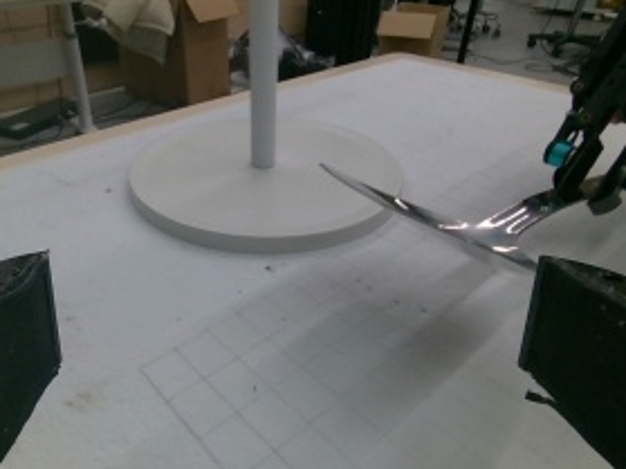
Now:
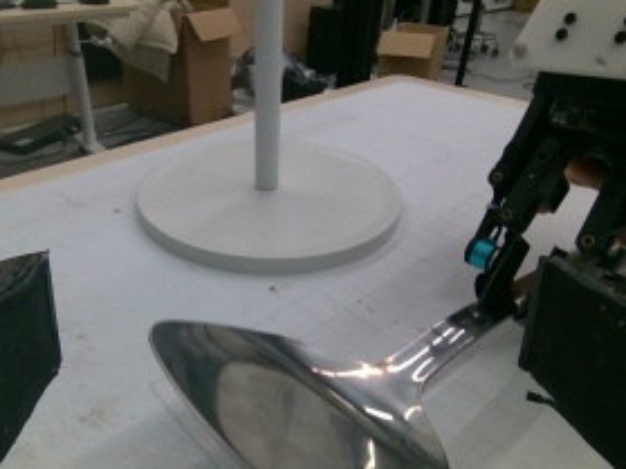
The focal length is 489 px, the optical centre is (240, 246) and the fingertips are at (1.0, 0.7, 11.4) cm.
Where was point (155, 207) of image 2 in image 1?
[148, 186]
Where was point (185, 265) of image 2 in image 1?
[178, 245]
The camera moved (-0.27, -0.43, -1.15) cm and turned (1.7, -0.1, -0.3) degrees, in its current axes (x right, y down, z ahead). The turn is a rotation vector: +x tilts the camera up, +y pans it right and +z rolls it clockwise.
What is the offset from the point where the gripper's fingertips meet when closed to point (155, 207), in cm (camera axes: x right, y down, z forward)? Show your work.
In image 1: (148, 186)
Lens distortion: small
With the camera's turn undone = (148, 186) rotated by (-1.7, 0.1, 0.3) degrees = (149, 200)
Parallax in y = 200 - 207 = -7 px, too small to triangulate
Estimated depth ≈ 36.7 cm
Right of the camera = (x - centre x) · depth / focal length = (155 - 240) · 36.7 / 489 = -6.4 cm
Down from the camera = (y - centre y) · depth / focal length = (207 - 246) · 36.7 / 489 = -2.9 cm
Offset = (right, down, depth) - fingertips = (-6.4, -2.9, 36.7) - (1.0, 0.7, 11.4) = (-7.4, -3.6, 25.3) cm
Between the fingers? no
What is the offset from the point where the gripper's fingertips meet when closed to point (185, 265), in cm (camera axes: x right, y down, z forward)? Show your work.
In image 1: (178, 245)
Lens distortion: small
With the camera's turn undone = (178, 245) rotated by (-1.7, 0.1, 0.3) degrees = (179, 259)
Parallax in x = 179 - 185 = -6 px, too small to triangulate
Estimated depth ≈ 32.3 cm
Right of the camera = (x - centre x) · depth / focal length = (185 - 240) · 32.3 / 489 = -3.6 cm
Down from the camera = (y - centre y) · depth / focal length = (265 - 246) · 32.3 / 489 = 1.3 cm
Offset = (right, down, depth) - fingertips = (-3.6, 1.3, 32.3) - (1.0, 0.7, 11.4) = (-4.6, 0.6, 20.9) cm
Between the fingers? no
